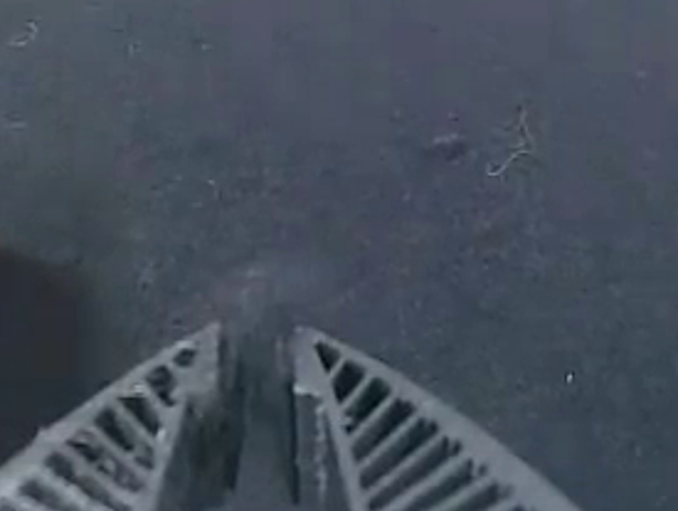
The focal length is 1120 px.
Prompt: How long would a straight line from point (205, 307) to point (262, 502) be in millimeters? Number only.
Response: 53

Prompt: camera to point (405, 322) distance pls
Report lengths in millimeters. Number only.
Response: 259

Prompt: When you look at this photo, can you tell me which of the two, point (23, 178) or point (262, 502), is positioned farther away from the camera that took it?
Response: point (23, 178)

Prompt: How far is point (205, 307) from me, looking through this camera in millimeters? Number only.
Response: 264

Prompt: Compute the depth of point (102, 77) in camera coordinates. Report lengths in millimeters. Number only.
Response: 320

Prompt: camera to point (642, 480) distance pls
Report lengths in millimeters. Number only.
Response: 232

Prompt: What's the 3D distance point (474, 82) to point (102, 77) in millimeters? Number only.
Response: 107

